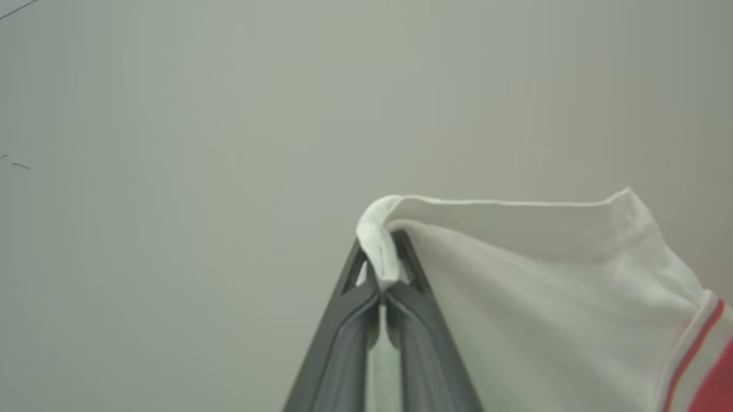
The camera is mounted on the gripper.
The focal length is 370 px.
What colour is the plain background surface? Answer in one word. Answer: Grey
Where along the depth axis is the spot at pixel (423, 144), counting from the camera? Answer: 14.4 in
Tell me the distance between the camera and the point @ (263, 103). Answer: 14.8 in
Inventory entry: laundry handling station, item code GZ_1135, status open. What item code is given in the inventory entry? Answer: The item code is GZ_1135.
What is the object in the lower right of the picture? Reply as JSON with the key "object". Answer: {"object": "white cloth or garment with red trim"}
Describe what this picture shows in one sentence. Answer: A dark grey gripper is pinching the edge of a white piece of fabric with red trim, against a plain pale grey background.
